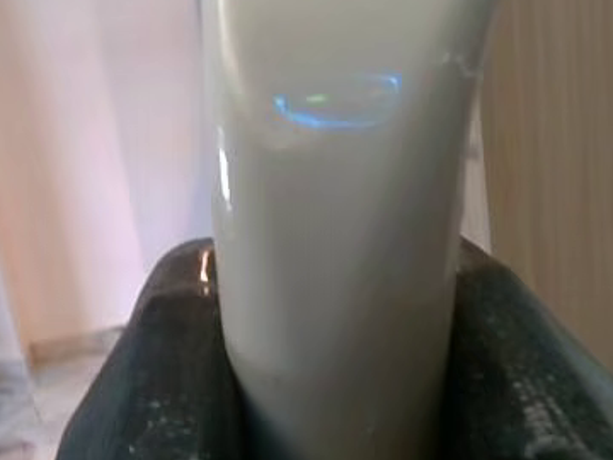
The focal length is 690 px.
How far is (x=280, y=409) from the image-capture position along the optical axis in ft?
0.200

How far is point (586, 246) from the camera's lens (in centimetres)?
100.0

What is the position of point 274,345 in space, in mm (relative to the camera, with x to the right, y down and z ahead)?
(-3, 10, 59)

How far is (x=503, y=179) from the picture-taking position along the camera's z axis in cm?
95.9

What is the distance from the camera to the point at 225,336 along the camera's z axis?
2.49 inches

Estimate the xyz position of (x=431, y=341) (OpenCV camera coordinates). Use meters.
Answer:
(0.011, 0.010, 0.060)

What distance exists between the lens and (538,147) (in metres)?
0.959

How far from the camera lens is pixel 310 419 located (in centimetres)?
6.1

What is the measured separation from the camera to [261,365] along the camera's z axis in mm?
60

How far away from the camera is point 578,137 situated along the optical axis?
966 millimetres

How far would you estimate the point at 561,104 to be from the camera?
3.129 ft
